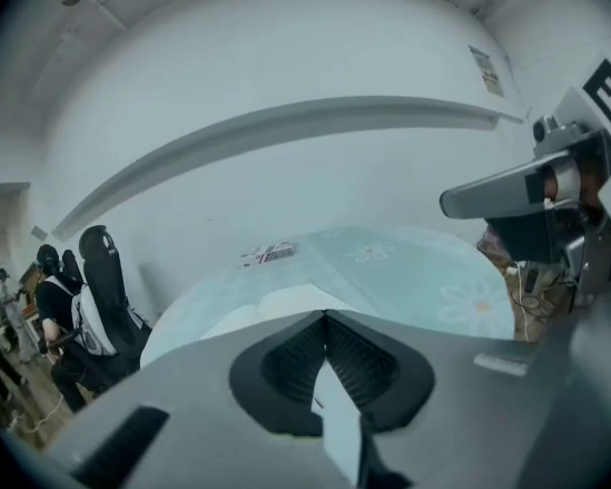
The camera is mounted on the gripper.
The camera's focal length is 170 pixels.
Compute the depth of the small flat packet at (270,253) in camera coordinates.
(A) 101.2 in
(B) 27.6 in
(C) 52.8 in
(D) 14.4 in
Answer:
(B) 27.6 in
Can you tell if the surface at (209,107) is more than 20 in away from the camera?
(A) Yes
(B) No
Answer:
(A) Yes
Next, the distance between the surface at (209,107) and the surface at (259,137).
(A) 26.1 in
(B) 13.2 in
Answer:
(B) 13.2 in
